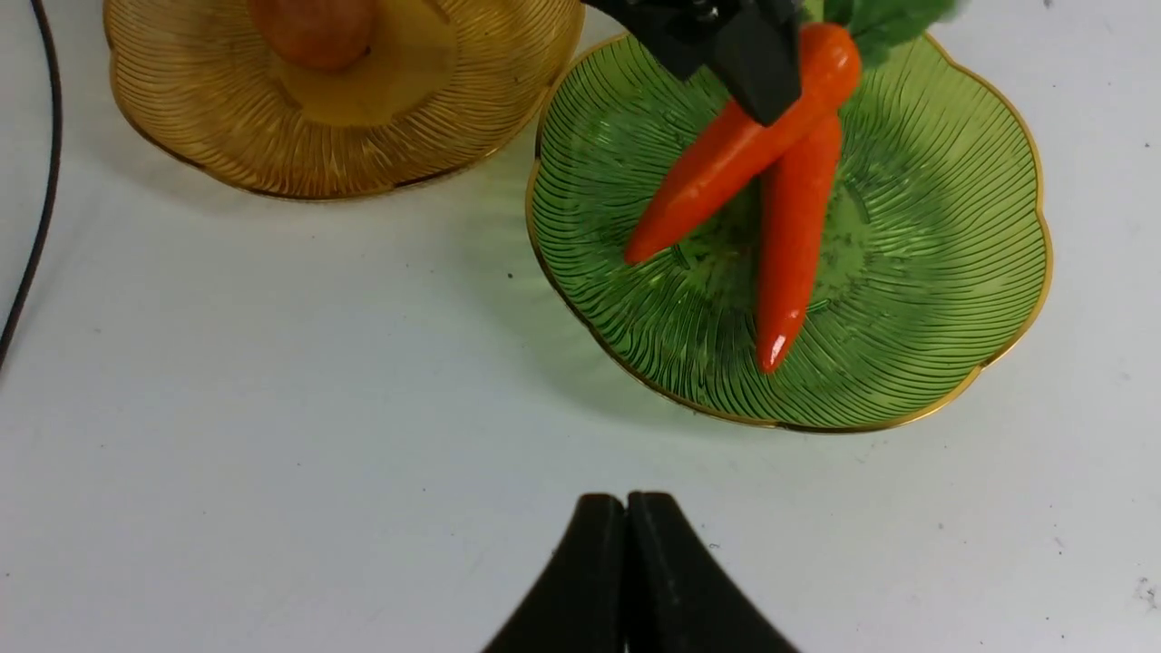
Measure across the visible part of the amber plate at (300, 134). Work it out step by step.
True size ≈ 21.9 cm
Opposite edges: (115, 100), (542, 100)
Size in the image = 542 - 115 = 427 px
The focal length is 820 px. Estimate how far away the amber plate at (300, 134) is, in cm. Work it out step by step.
Distance from the camera = focal length · true size / size in the image = 820 · 21.9 / 427 = 42.1 cm
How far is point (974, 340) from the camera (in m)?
0.390
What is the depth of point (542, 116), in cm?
41.8
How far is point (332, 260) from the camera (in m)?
0.429
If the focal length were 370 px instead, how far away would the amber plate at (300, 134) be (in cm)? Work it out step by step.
Distance from the camera = focal length · true size / size in the image = 370 · 21.9 / 427 = 19.0 cm
